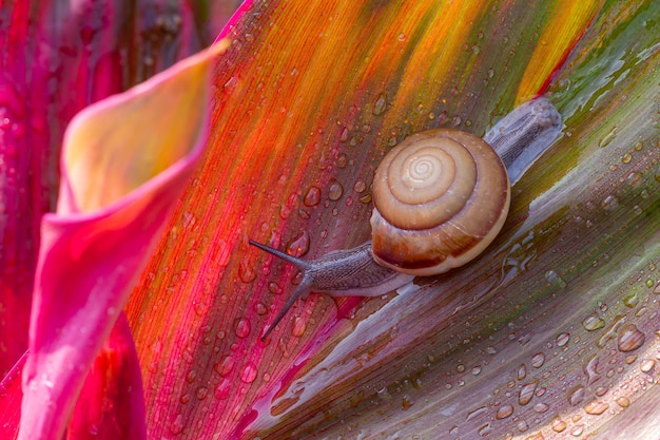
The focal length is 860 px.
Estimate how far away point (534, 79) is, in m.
0.126
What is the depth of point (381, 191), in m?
0.126
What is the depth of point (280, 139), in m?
0.127
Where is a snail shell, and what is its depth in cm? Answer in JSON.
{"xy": [438, 202], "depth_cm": 12.7}
